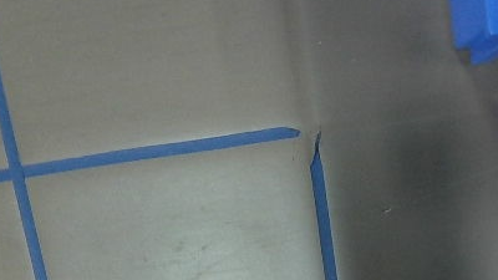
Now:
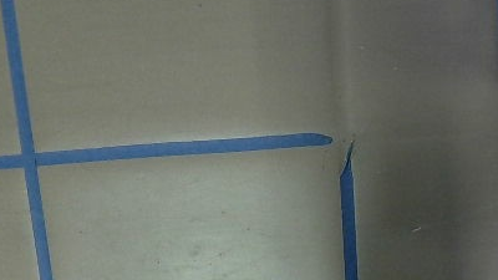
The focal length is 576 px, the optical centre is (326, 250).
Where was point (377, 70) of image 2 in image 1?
[337, 62]
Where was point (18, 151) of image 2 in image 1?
[5, 165]
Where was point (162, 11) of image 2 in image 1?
[129, 22]
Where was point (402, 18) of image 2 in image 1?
[357, 10]
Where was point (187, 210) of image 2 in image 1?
[168, 209]
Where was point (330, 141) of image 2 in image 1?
[298, 133]
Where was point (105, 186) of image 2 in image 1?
[89, 191]
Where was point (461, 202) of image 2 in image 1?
[427, 182]
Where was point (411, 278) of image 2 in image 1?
[385, 257]
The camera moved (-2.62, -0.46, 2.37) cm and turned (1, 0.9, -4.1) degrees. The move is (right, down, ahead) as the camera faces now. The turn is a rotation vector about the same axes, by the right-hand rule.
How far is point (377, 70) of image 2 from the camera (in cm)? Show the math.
Match in image 1: (337, 62)
Lens distortion: small
Corrected for the turn = (337, 62) rotated by (-1, -0.9, 4.1) degrees = (341, 74)
Shift in x = 341 - 377 = -36 px
Pixels from centre = 341 - 326 = 15 px
Depth = (focal length × move right - pixels from centre × move ahead) / shift = (576 × (-2.62) - 15 × 2.37) / (-36) = (-1509.12 - 35.55) / (-36) = -1544.67 / (-36) = 42.9 cm
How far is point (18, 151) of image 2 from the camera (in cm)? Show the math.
Match in image 1: (5, 165)
Lens distortion: small
Corrected for the turn = (5, 165) rotated by (-1, -0.9, 4.1) degrees = (1, 151)
Shift in x = 1 - 18 = -17 px
Pixels from centre = 1 - 326 = -325 px
Depth = (focal length × move right - pixels from centre × move ahead) / shift = (576 × (-2.62) - (-325) × 2.37) / (-17) = (-1509.12 - (-770.25)) / (-17) = -738.87 / (-17) = 43.5 cm
